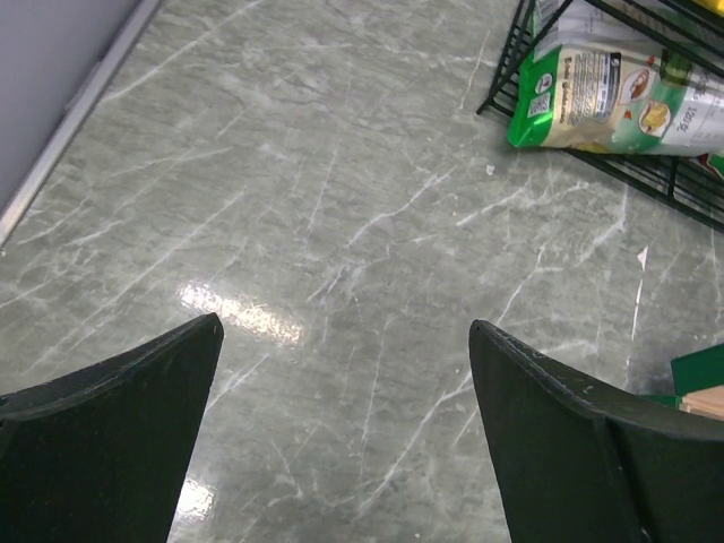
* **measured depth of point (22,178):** 12.8 in.
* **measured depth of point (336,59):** 16.0 in.
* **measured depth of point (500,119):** 17.0 in.
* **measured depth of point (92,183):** 13.1 in.
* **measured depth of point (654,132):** 14.2 in.
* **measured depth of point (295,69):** 15.5 in.
